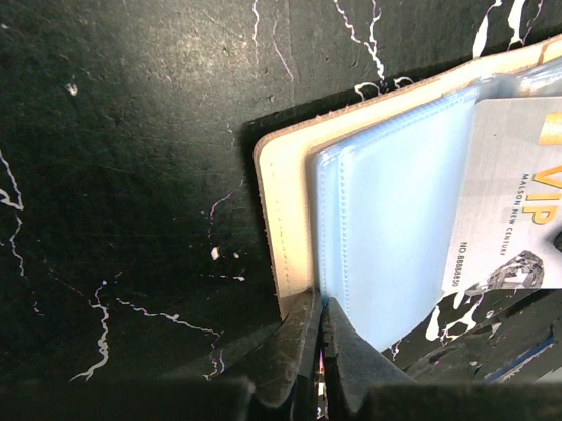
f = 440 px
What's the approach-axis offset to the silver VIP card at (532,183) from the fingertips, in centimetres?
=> Around 3.1 centimetres to go.
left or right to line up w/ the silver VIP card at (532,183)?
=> Right, I think.
